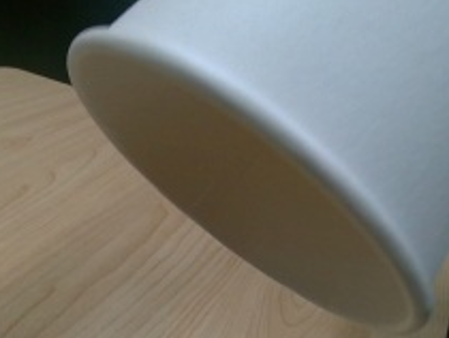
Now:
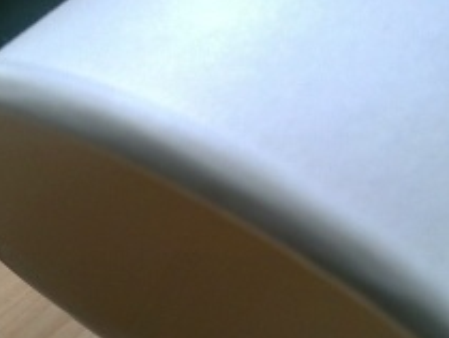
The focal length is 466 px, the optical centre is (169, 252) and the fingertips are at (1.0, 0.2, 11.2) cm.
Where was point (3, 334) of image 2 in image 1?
[40, 283]
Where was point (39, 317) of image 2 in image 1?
[81, 267]
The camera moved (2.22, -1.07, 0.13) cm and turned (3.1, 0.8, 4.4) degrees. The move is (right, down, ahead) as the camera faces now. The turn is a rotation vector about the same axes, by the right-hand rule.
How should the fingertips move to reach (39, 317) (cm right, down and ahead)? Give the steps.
In image 1: (81, 267)
Lens distortion: small
With the camera's turn undone = (81, 267) rotated by (-3.1, -0.8, -4.4) degrees = (76, 299)
Parallax in x = 76 - 39 = 37 px
Pixels from centre = 76 - 169 = -93 px
Depth = (focal length · move right - pixels from centre · move ahead) / parallax = (466 · 2.22 - (-93) · 0.13) / 37 = (1034.52 - (-12.09)) / 37 = 1046.61 / 37 = 28.3 cm
Right of the camera = (x - centre x) · depth / focal length = (39 - 169) · 28.3 / 466 = -7.9 cm
Down from the camera = (y - centre y) · depth / focal length = (317 - 252) · 28.3 / 466 = 3.9 cm
From the fingertips = (right, down, depth) - fingertips = (-7.9, 3.9, 28.3) - (1.0, 0.2, 11.2) = (-8.9, 3.7, 17.1) cm
Between the fingers? no
